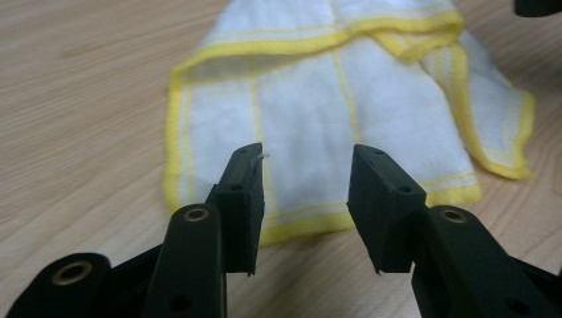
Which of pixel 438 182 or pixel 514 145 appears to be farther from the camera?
pixel 514 145

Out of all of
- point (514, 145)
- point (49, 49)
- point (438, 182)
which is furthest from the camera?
point (49, 49)

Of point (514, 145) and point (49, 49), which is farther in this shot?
point (49, 49)

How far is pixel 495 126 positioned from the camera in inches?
5.82

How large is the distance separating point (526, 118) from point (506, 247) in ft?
0.235

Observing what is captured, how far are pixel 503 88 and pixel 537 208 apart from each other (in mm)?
68

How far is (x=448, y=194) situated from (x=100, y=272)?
4.83 inches

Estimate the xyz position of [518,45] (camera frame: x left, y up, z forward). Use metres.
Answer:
(-0.160, 0.076, 0.192)

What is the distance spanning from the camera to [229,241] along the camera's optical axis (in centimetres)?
7.4

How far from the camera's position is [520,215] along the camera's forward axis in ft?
0.423

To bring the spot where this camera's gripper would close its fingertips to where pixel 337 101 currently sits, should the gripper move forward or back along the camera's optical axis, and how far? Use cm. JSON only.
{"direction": "forward", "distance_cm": 2.5}

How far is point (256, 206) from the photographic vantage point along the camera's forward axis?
83 mm

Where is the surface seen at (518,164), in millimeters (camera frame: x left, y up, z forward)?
(-117, -3, 141)

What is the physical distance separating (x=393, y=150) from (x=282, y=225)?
5.8 centimetres

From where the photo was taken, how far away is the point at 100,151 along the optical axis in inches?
5.45

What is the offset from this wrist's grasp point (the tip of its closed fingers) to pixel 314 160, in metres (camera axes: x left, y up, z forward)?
(-0.006, 0.001, 0.021)

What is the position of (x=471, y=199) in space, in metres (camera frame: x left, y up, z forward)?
(-0.079, -0.017, 0.118)

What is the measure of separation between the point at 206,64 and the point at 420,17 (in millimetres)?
110

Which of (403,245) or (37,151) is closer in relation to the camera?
(403,245)

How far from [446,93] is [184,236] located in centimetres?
12.9

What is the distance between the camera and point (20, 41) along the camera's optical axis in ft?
0.582

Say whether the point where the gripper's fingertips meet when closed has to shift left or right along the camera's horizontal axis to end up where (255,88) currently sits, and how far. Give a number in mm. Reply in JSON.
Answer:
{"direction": "left", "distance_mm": 24}

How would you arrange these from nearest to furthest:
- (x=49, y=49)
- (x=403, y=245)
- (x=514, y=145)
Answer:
(x=403, y=245)
(x=514, y=145)
(x=49, y=49)

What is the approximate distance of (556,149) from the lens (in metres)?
0.149

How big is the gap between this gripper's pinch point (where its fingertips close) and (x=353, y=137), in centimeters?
3.2

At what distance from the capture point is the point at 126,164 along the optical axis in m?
0.135

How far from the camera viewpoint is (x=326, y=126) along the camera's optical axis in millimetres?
135
